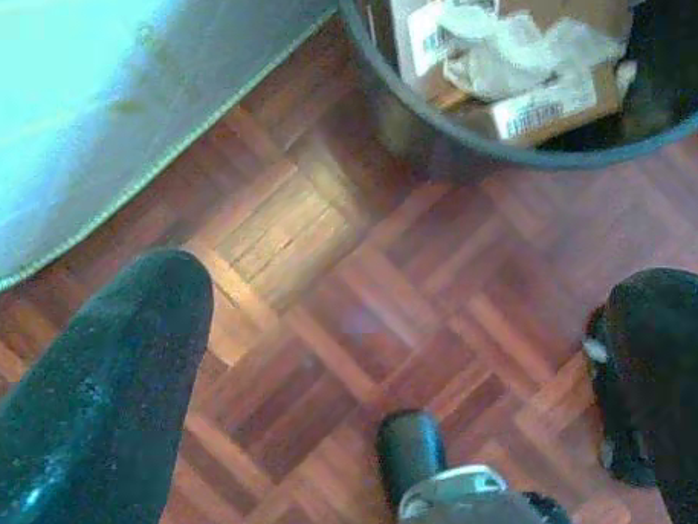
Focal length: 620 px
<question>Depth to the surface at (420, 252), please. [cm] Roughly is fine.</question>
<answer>65</answer>
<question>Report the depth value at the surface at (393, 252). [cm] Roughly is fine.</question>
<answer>66</answer>
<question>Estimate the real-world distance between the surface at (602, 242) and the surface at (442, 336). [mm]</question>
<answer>199</answer>
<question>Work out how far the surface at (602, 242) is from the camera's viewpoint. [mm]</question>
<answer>649</answer>
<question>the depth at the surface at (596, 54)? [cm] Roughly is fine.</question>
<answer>48</answer>
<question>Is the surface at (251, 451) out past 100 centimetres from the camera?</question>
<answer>no</answer>
